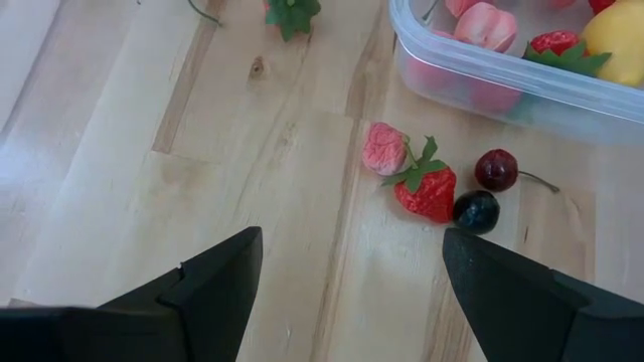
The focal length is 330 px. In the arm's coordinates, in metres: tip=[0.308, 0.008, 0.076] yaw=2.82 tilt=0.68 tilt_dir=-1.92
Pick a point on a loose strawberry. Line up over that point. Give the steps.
Loose strawberry: at (426, 189)
Where the gripper would land: (341, 262)
Error right in the picture: about 0.042 m
Error up in the picture: about 0.033 m
Picture right, in the arm's axes = (cos(yaw), sin(yaw)) = (cos(2.82), sin(2.82)) = (-0.949, 0.316)
Picture up, in the arm's axes = (-sin(yaw), cos(yaw)) = (-0.316, -0.949)
Move = error right * picture right + error up * picture up = 0.042 * (-0.949, 0.316) + 0.033 * (-0.316, -0.949) = (-0.050, -0.018) m
Target = tip + move = (0.308, 0.008) + (-0.050, -0.018) = (0.258, -0.010) m
Length of the move = sqrt((-0.050)^2 + (-0.018)^2) = 0.053 m
Already lined up (within 0.02 m)? 0.053 >= 0.02, so no
